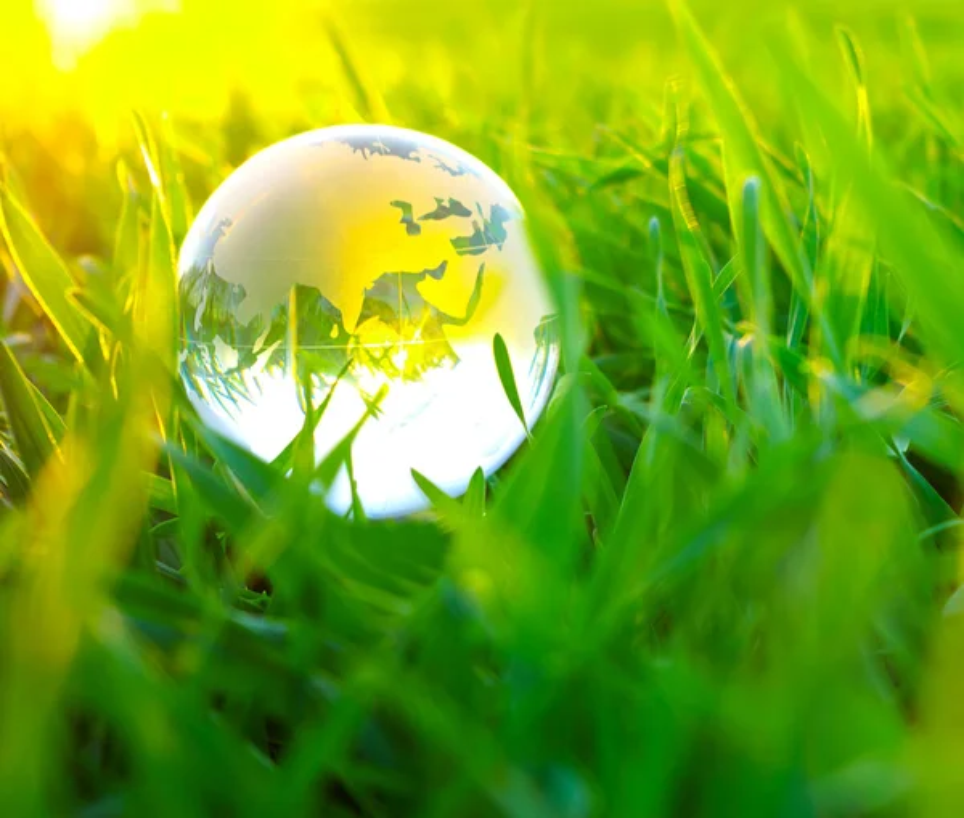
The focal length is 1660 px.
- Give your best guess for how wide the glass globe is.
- 60 millimeters
